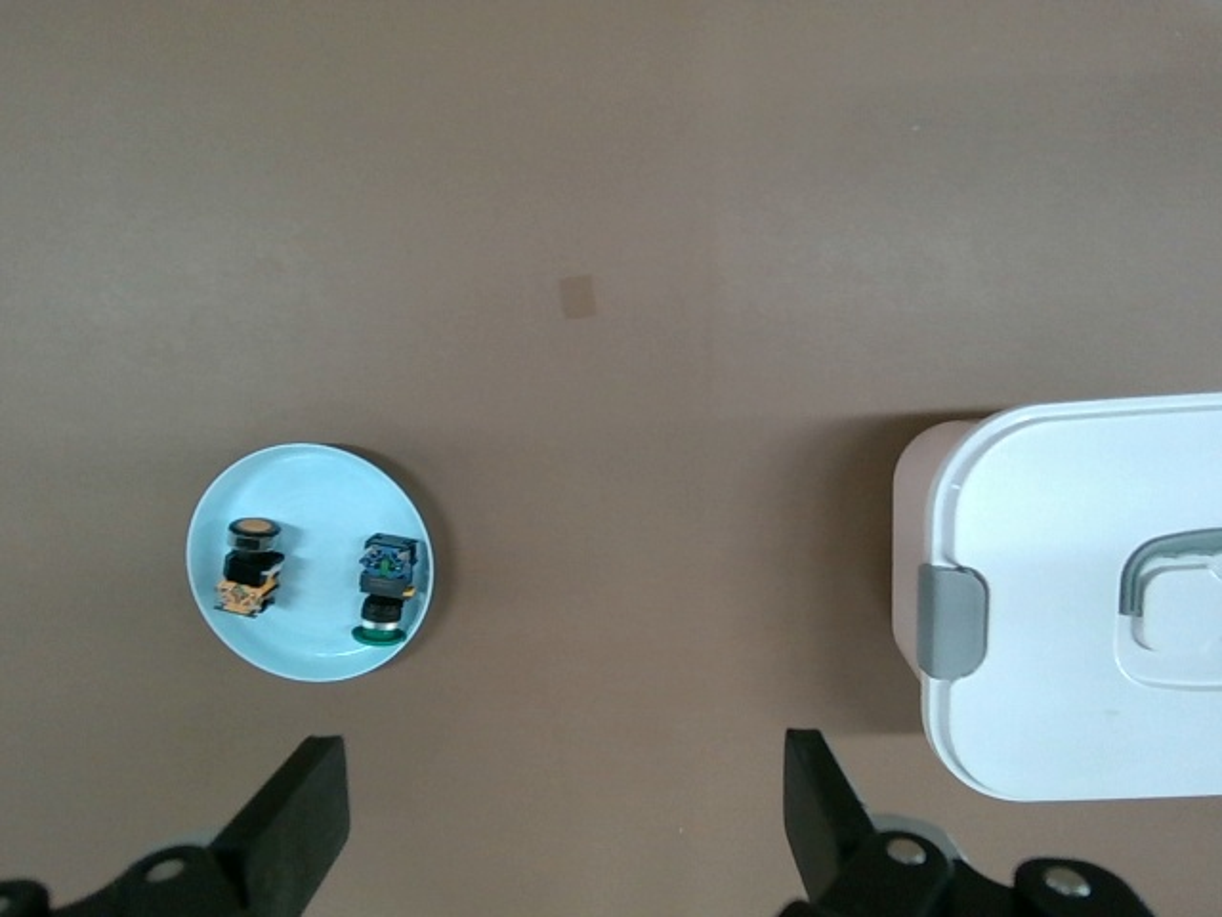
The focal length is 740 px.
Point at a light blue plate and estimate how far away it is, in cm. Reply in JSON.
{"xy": [329, 497], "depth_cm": 55.7}
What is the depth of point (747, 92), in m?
0.510
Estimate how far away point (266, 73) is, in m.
0.509
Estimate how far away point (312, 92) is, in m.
0.510
